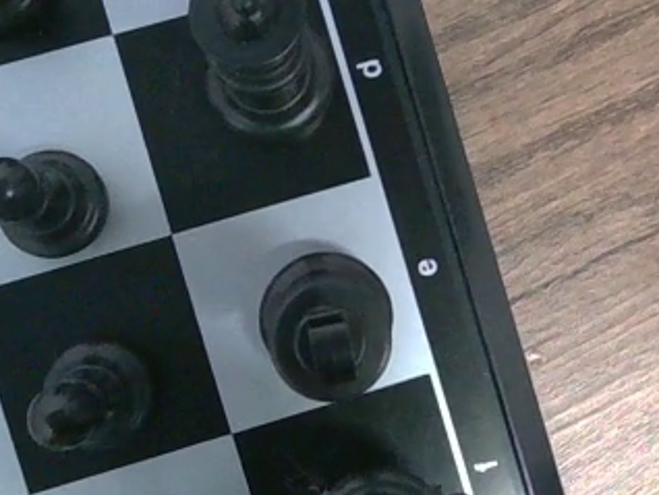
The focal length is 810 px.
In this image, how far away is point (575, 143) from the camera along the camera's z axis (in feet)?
0.468

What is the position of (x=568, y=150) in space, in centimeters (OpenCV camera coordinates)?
(4.3, -1.7, 14.3)

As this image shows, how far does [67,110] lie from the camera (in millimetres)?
125

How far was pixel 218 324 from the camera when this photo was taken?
0.411 ft

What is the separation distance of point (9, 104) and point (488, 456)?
0.091 meters

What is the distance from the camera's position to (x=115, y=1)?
12.5 centimetres

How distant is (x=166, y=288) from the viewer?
12.5 cm

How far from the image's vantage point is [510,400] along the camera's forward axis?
0.415ft

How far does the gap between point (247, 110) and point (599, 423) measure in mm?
83

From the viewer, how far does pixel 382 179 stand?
0.412 ft

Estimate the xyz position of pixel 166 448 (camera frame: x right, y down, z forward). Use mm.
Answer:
(-25, 31, 125)

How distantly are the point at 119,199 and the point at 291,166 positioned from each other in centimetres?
2.6

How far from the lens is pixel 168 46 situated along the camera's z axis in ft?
0.411

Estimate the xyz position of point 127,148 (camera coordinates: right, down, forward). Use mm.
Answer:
(-30, -15, 125)

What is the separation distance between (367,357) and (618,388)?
0.184 ft

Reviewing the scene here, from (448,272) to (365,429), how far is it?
2.7 centimetres

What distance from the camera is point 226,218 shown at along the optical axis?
125mm

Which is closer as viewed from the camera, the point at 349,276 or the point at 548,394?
the point at 349,276

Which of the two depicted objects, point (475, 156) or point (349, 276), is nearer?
point (349, 276)
